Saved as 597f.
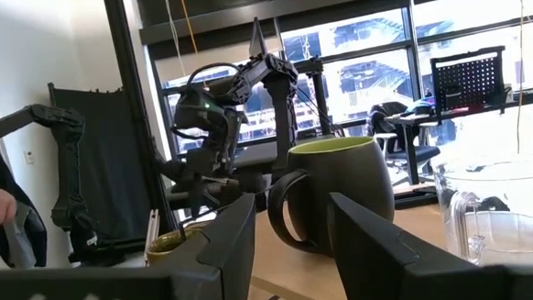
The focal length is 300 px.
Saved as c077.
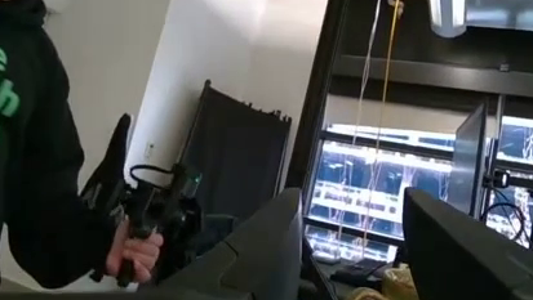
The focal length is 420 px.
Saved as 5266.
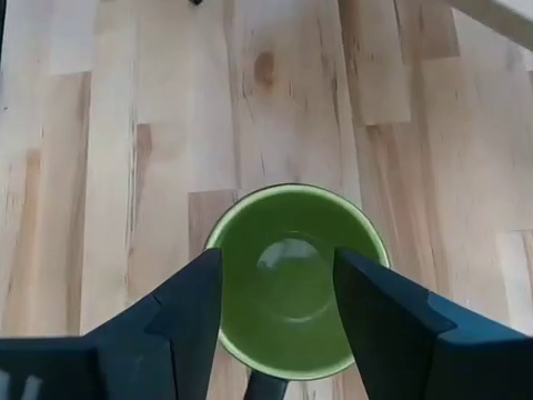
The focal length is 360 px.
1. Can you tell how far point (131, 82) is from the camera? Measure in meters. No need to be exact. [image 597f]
Point (131, 82) lies at roughly 0.73 metres from the camera.
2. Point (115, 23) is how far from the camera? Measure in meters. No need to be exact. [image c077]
The distance between the lens and point (115, 23) is 3.25 metres.
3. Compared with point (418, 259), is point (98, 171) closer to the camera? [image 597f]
no
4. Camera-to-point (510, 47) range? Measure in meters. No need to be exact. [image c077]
As far as I can tell, point (510, 47) is 3.19 metres from the camera.
